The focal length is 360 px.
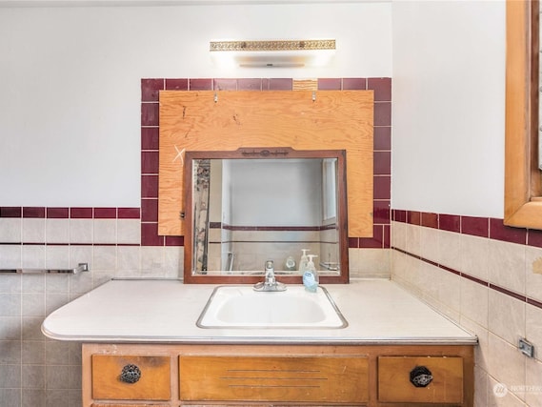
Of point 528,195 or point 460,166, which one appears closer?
point 528,195

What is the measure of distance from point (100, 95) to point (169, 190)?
592 millimetres

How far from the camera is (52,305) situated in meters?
1.79

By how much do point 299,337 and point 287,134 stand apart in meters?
1.02

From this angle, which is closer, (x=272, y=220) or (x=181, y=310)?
(x=181, y=310)

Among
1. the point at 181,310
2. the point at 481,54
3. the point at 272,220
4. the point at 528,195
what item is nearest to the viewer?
the point at 528,195

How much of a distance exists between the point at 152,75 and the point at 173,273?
1006mm

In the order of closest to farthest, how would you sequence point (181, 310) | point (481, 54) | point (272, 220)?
point (481, 54), point (181, 310), point (272, 220)

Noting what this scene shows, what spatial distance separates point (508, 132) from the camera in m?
0.96

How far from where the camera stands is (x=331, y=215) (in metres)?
1.79

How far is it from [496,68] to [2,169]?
2.14m

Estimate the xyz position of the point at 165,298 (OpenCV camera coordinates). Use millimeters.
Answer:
(-443, 398, 1484)

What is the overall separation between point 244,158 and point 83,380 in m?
1.13

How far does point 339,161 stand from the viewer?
179 cm

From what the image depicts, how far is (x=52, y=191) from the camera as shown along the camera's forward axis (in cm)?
178

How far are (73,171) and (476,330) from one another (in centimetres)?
184

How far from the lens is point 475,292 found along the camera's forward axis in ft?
3.67

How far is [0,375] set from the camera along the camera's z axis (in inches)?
69.8

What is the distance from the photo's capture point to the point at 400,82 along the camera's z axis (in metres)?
1.72

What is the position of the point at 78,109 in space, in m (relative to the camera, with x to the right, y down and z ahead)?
(-0.97, -0.48, 1.78)

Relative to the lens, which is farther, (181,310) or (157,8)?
(157,8)

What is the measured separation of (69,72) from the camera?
5.86 ft

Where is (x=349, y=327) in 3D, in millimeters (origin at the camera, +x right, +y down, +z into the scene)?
(255, 405, 1182)
